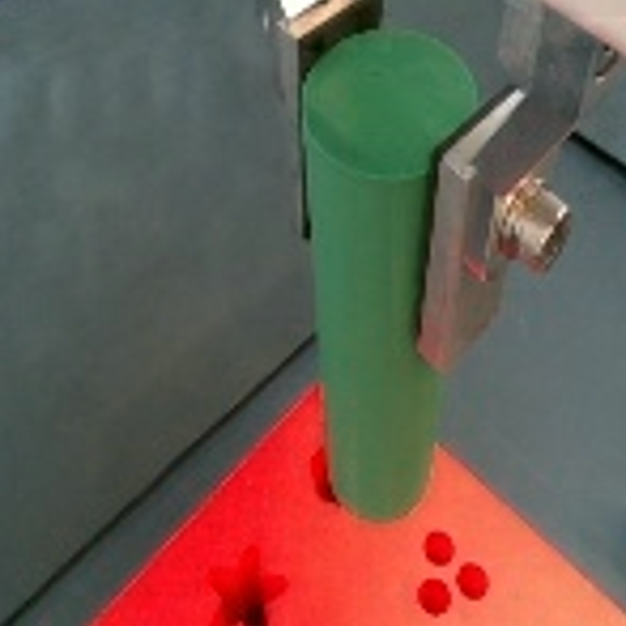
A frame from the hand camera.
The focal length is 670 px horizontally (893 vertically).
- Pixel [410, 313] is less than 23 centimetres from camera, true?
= Yes.
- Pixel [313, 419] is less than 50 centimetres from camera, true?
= Yes.
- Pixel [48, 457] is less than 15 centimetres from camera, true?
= No.
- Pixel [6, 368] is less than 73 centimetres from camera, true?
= Yes.
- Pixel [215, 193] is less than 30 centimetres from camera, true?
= No.
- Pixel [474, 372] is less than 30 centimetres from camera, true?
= No.
